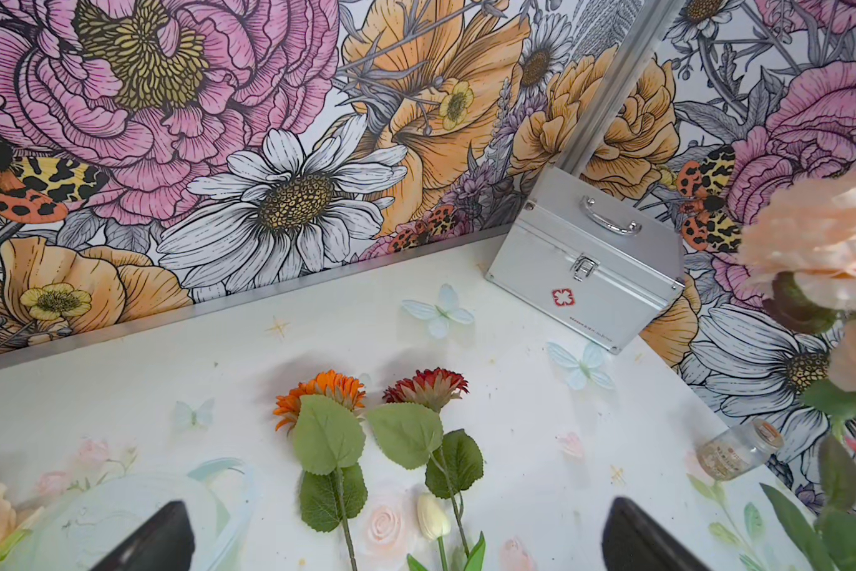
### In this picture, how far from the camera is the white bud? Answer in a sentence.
The white bud sits 43.3 centimetres from the camera.

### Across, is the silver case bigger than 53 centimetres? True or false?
False

